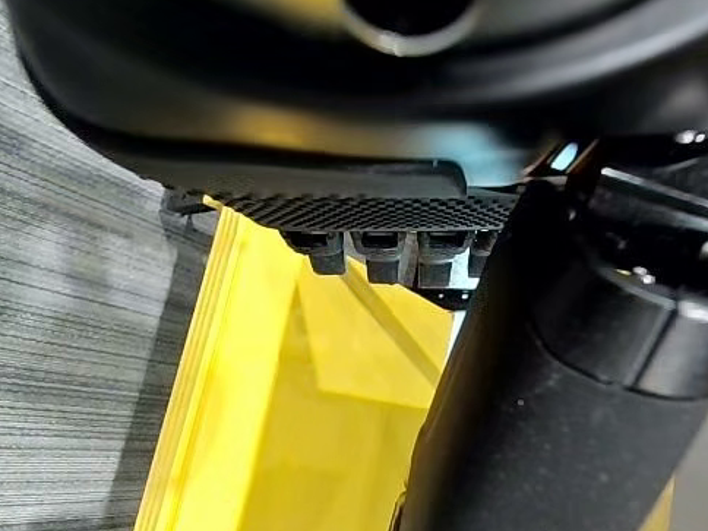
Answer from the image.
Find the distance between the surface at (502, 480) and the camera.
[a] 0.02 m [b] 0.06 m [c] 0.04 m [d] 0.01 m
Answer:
b
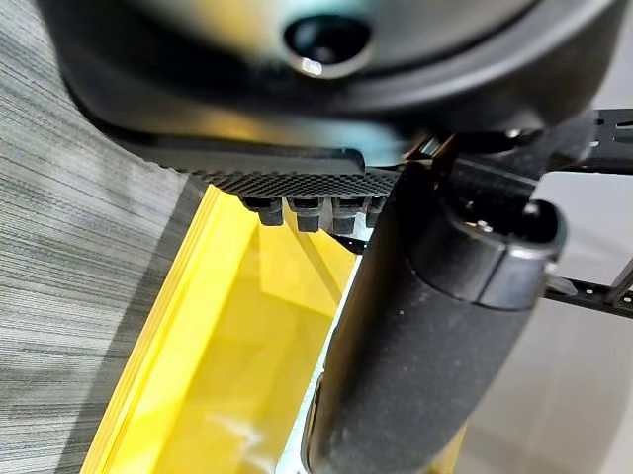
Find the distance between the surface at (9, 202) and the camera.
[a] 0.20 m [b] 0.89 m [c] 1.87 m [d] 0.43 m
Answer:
d
